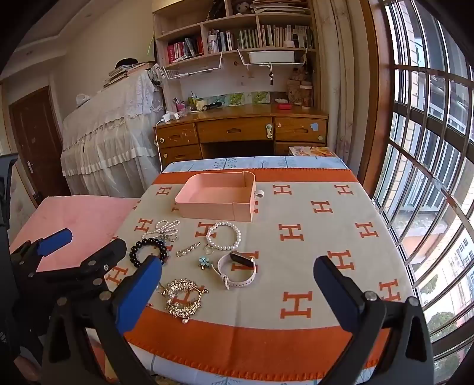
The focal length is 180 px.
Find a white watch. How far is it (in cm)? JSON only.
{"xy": [237, 257], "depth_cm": 29.3}
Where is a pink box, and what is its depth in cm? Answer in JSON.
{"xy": [209, 195], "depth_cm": 47.0}
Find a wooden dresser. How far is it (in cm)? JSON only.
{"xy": [251, 130], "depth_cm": 105.2}
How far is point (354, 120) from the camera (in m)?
0.811
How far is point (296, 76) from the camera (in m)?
1.114
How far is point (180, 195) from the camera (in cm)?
41.8
